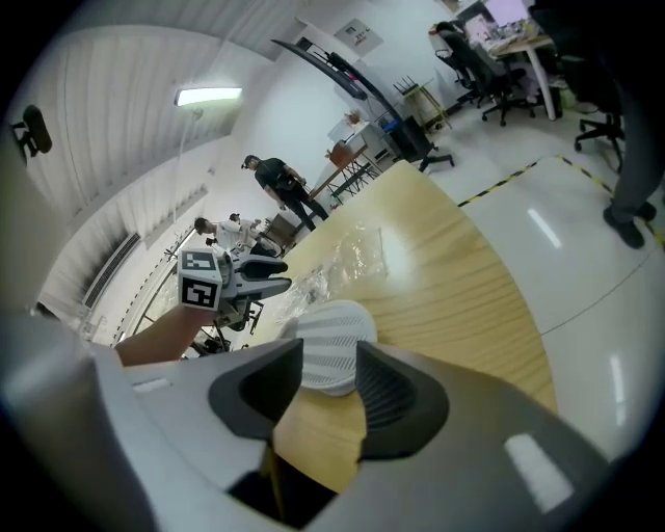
The scene depth at the slipper at pixel column 326, row 342 is 0.2 m.
The distance separating the slipper at pixel column 326, row 342 and the spot at pixel column 209, row 210 is roughly 6.2 m.
Seen from the camera, the spot at pixel column 367, row 166 lies at a depth of 2.9 m.
